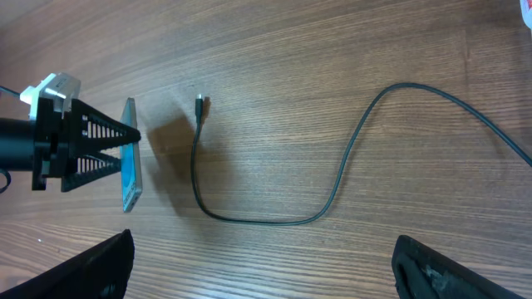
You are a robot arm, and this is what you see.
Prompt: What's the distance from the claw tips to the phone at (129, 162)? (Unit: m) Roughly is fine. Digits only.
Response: 0.29

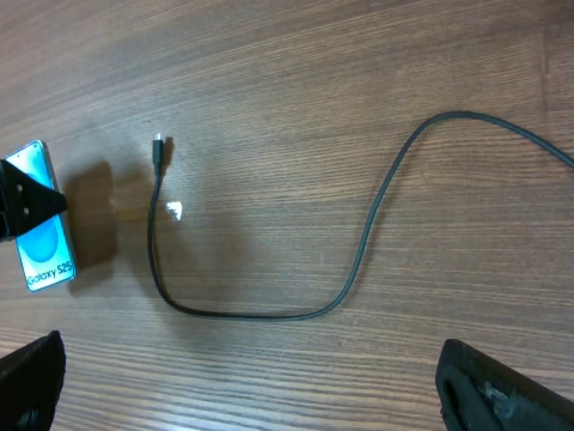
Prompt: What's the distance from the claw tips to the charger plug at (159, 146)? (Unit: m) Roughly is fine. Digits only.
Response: 0.32

